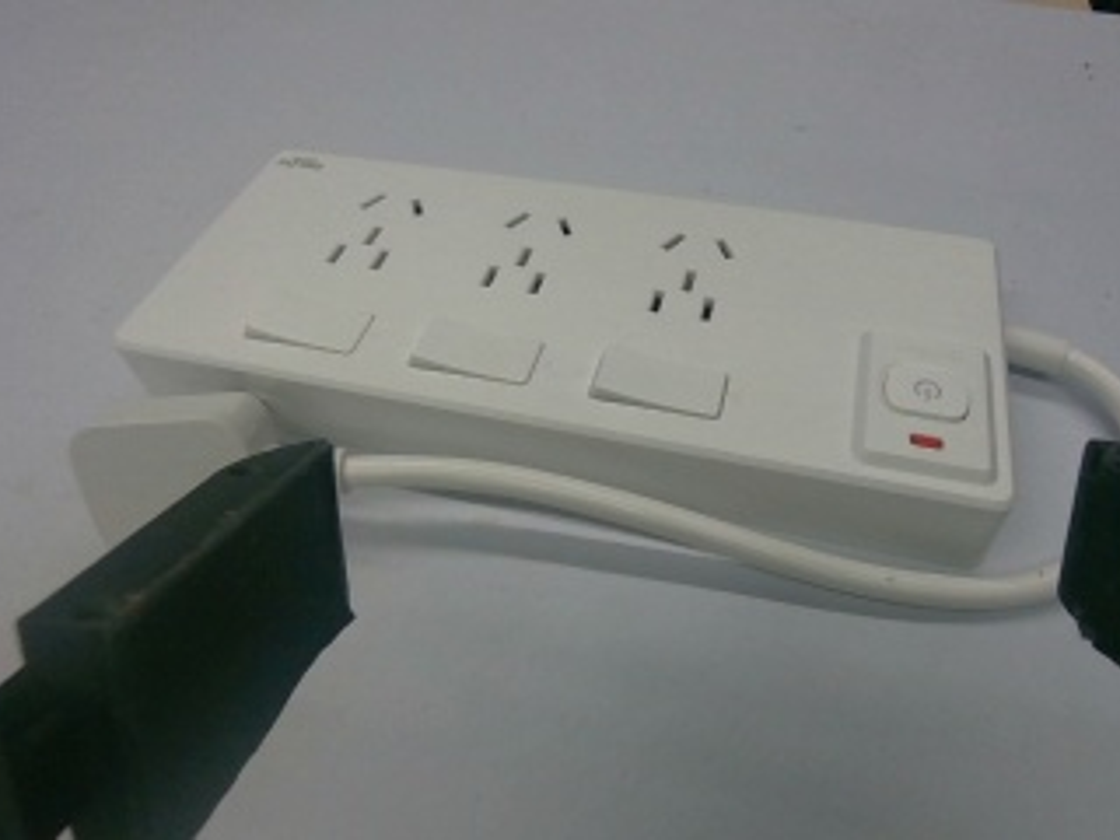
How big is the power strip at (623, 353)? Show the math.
Actual size ≈ 21.0 cm
Opposite edges: (158, 287), (1007, 408)
Size in pixels = √((1007 - 158)² + (408 - 287)²) = 858 px
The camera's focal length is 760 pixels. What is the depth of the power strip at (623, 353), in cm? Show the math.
Depth = focal length × actual size / size in pixels = 760 × 21.0 / 858 = 18.6 cm
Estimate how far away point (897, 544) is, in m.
0.17
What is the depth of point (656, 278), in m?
0.19
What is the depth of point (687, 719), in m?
0.15
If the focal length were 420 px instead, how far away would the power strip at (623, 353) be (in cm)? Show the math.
Depth = focal length × actual size / size in pixels = 420 × 21.0 / 858 = 10.3 cm
